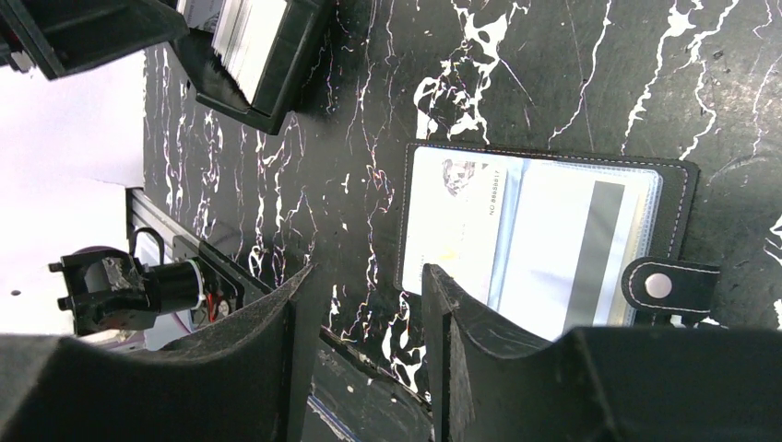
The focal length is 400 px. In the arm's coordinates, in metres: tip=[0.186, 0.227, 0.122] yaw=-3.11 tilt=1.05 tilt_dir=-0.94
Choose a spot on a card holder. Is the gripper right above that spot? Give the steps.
Card holder: pixel (666, 177)
Going straight down, the gripper lands at: (502, 246)
Offset right in the picture ≈ 0.074 m
Offset up in the picture ≈ 0.037 m
Picture right, in the arm's axes = (cos(yaw), sin(yaw)) = (cos(-3.11), sin(-3.11)) = (-1.000, -0.032)
Picture up, in the arm's axes = (-sin(yaw), cos(yaw)) = (0.032, -1.000)
Move = offset right × picture right + offset up × picture up = 0.074 × (-1.000, -0.032) + 0.037 × (0.032, -1.000) = (-0.073, -0.039) m
New position = tip + move = (0.186, 0.227) + (-0.073, -0.039) = (0.113, 0.188) m
Length of the move = √((-0.073)² + (-0.039)²) = 0.083 m
Lined up (within 0.02 m)? 0.083 ≥ 0.02, so no
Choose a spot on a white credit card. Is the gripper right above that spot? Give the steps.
White credit card: pixel (457, 183)
Going straight down, the gripper lands at: (502, 246)
Offset right in the picture ≈ -0.028 m
Offset up in the picture ≈ 0.036 m
Picture right, in the arm's axes = (cos(yaw), sin(yaw)) = (cos(-3.11), sin(-3.11)) = (-1.000, -0.032)
Picture up, in the arm's axes = (-sin(yaw), cos(yaw)) = (0.032, -1.000)
Move = offset right × picture right + offset up × picture up = -0.028 × (-1.000, -0.032) + 0.036 × (0.032, -1.000) = (0.029, -0.035) m
New position = tip + move = (0.186, 0.227) + (0.029, -0.035) = (0.215, 0.192) m
Length of the move = √(0.029² + (-0.035)²) = 0.045 m
Lined up (within 0.02 m)? 0.045 ≥ 0.02, so no
